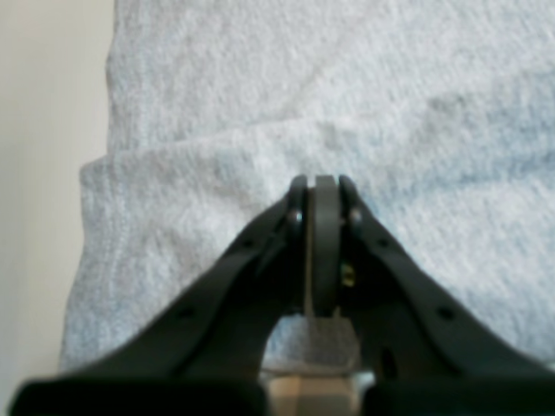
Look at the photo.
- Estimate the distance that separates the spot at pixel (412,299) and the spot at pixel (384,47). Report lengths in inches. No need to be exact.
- 4 inches.
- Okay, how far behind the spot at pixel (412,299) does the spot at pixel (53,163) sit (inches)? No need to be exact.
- 5 inches.
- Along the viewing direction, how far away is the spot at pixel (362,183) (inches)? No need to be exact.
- 4 inches.
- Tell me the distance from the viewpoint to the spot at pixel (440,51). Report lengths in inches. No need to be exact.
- 4 inches.
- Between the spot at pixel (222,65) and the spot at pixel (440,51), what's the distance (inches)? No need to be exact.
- 4 inches.
